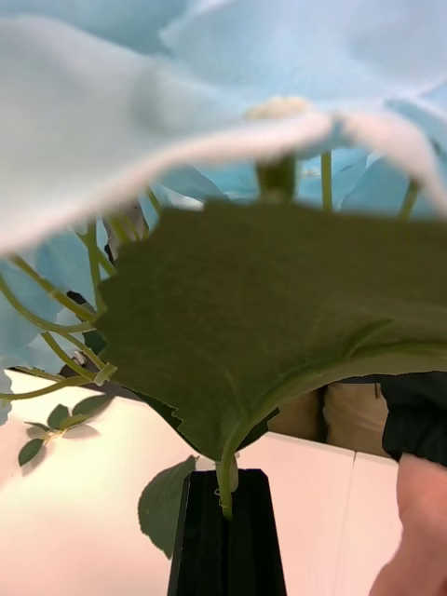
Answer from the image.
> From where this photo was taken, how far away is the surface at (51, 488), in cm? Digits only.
46.2
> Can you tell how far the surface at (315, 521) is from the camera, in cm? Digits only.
37.2
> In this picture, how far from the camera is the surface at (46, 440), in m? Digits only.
0.531
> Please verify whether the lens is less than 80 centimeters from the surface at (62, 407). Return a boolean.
True
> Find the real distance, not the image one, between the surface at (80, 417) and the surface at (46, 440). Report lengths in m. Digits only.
0.056
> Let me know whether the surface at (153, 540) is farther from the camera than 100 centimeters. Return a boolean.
False
